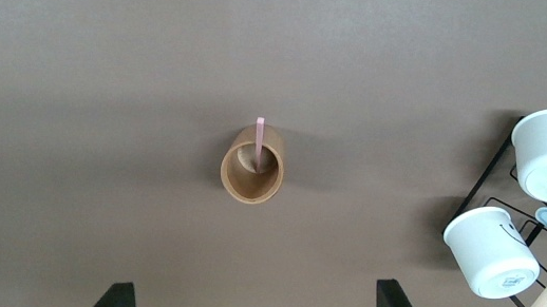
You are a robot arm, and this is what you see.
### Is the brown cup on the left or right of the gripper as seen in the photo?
Left.

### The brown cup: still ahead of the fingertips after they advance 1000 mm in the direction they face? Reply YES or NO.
NO.

